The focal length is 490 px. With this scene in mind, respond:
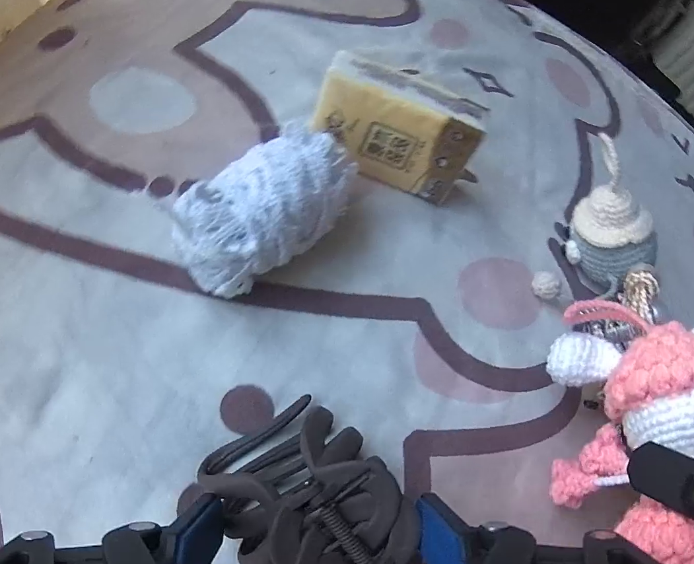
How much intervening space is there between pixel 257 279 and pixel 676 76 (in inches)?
33.42

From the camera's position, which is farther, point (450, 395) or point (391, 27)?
point (391, 27)

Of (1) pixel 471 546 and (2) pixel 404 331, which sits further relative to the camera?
(2) pixel 404 331

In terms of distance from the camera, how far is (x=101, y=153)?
21.6 centimetres

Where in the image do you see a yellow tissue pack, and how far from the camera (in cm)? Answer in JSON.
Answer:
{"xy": [404, 129], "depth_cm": 21.2}

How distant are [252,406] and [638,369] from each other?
0.488ft

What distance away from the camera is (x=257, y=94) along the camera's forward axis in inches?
9.91

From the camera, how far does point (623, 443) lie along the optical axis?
0.168m

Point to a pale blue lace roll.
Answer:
(265, 218)

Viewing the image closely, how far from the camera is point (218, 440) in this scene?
17.5 centimetres

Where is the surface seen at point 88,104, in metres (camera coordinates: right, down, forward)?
(-0.134, -0.102, 0.227)

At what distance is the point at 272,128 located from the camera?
9.57 inches

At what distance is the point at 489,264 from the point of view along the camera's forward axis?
0.799 ft

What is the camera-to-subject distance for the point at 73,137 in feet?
0.712

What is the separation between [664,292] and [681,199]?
0.120 m

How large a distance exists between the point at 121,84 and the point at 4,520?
22.3cm

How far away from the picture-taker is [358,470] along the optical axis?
0.141m

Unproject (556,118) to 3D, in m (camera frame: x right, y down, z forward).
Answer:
(0.150, -0.125, 0.322)

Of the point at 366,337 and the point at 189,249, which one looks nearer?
the point at 189,249
